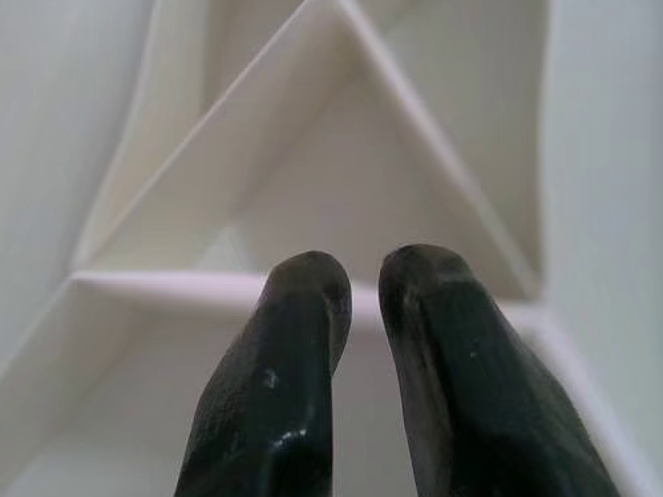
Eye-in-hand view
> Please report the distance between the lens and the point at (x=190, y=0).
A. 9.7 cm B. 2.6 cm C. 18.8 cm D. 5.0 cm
C.
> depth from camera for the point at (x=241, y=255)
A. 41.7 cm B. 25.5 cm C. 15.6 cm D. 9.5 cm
C.
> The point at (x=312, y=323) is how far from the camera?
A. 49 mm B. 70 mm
B.
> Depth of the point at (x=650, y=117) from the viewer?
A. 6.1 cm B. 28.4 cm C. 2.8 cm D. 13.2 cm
D.
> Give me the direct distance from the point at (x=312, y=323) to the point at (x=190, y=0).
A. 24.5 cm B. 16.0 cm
B.
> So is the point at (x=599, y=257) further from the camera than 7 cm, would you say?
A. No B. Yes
B.
